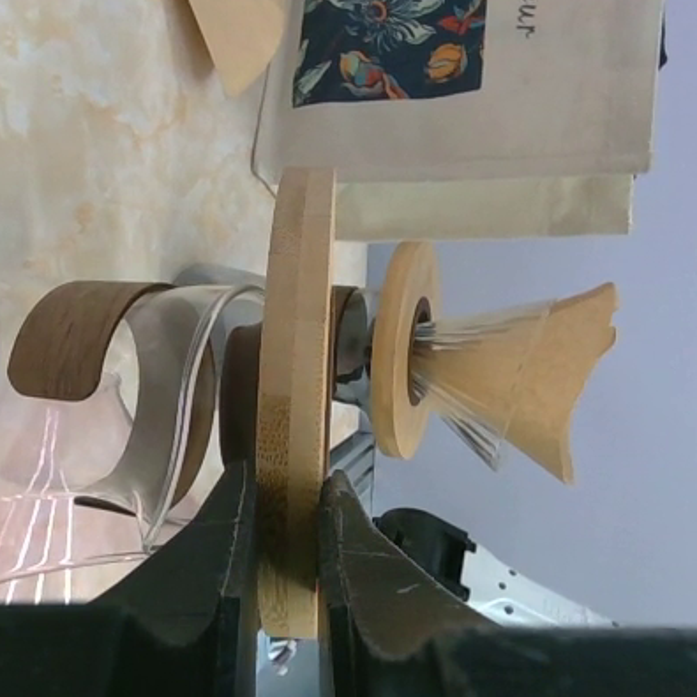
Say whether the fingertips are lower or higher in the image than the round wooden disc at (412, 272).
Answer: lower
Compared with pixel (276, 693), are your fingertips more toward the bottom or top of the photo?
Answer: top
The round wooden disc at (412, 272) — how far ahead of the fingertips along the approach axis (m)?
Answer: 0.193 m
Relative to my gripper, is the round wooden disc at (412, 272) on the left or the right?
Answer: right
